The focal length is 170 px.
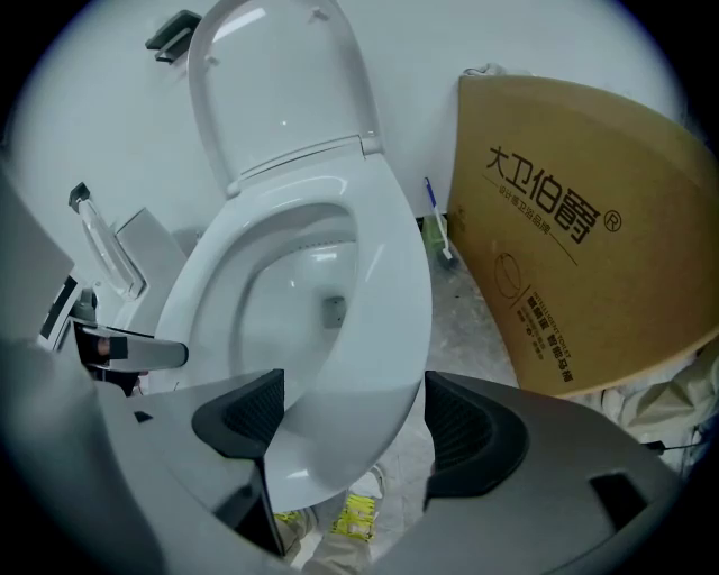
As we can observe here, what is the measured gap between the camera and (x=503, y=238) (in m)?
0.374

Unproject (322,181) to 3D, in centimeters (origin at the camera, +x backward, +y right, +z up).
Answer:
(-26.4, -5.7, 18.7)

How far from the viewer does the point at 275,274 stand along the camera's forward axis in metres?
0.378

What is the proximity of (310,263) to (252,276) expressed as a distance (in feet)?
0.464

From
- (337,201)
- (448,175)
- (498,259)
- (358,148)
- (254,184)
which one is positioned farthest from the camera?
(448,175)

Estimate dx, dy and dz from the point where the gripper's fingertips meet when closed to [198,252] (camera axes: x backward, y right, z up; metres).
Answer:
(-0.123, -0.266, 0.118)

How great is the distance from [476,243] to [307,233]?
0.554 m

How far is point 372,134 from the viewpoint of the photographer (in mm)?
278

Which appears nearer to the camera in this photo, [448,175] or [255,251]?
[255,251]

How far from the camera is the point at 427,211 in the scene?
704 mm

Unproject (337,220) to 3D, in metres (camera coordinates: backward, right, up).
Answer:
(-0.308, -0.035, 0.130)

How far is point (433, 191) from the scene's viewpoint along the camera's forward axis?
2.051ft

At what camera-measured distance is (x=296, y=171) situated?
310mm

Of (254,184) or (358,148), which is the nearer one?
(358,148)

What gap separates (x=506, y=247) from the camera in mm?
374

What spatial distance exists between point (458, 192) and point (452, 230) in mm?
177

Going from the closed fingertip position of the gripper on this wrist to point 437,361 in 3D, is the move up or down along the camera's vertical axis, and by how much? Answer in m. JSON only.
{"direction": "down", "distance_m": 0.166}

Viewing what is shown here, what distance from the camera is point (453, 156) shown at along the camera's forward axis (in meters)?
0.499

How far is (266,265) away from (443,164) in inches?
27.88

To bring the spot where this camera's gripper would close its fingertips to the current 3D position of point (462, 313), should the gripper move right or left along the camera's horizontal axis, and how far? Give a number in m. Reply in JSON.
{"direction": "right", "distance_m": 0.371}

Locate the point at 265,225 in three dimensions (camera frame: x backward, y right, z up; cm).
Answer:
(-28.1, -16.6, 11.8)

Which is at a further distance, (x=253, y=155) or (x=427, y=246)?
(x=427, y=246)

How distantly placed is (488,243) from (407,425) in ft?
1.943

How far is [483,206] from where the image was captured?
427mm

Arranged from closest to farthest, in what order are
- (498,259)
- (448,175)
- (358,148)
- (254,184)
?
(358,148), (254,184), (498,259), (448,175)

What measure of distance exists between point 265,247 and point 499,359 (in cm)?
70.3

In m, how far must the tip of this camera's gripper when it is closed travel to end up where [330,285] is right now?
0.347
